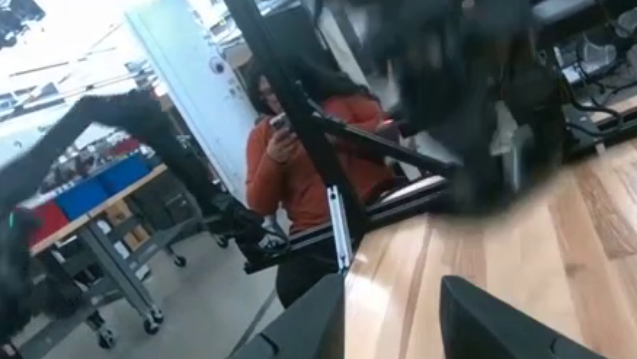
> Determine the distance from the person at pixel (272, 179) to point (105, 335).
2.89 meters.
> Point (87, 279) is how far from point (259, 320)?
1.61 meters.
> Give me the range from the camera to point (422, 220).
0.78 meters.
